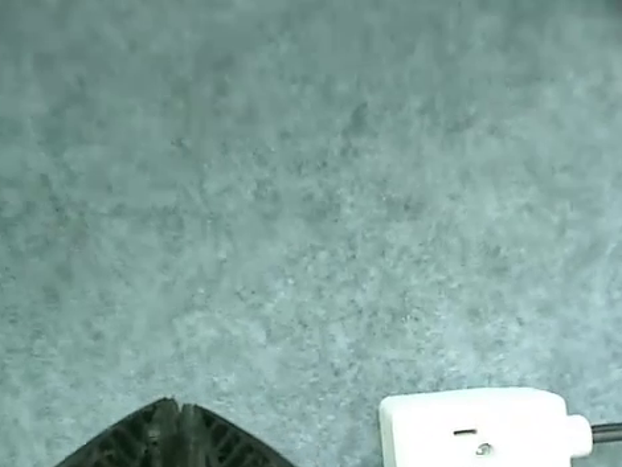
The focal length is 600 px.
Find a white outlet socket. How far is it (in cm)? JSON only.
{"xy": [474, 447], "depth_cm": 16.7}
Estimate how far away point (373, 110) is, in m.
0.187
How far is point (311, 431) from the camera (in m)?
0.190
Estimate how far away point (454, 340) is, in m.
0.187
